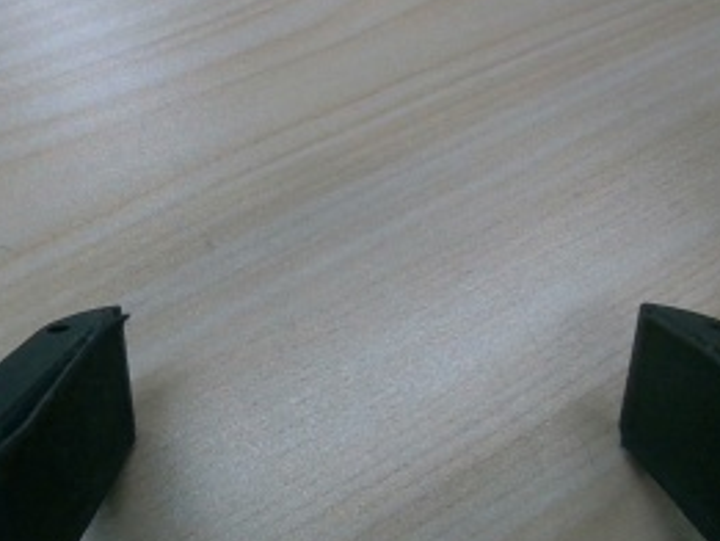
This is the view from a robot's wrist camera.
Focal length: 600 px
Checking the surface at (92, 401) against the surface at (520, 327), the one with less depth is the surface at (92, 401).
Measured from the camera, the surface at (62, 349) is 7.2 cm away.
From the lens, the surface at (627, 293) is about 11.9 cm away.
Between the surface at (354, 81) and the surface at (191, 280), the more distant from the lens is the surface at (354, 81).
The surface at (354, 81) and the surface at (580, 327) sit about 7.7 cm from each other.
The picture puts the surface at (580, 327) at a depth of 11.5 cm.
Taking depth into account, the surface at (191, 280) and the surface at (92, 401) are 4.4 cm apart.
